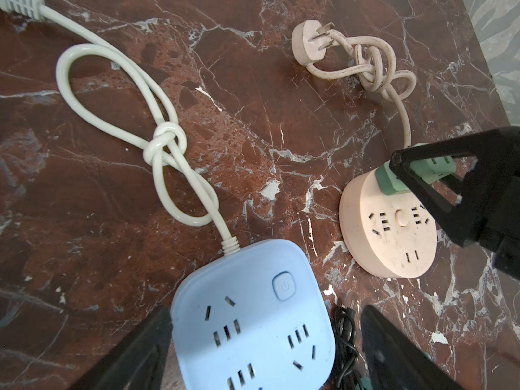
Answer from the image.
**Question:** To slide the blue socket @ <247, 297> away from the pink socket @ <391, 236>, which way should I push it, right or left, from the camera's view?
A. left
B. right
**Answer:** A

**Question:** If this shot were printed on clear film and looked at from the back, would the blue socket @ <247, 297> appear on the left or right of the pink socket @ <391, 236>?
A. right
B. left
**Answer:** A

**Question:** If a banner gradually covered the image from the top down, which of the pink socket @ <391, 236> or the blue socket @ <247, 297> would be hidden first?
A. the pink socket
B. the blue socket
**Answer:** A

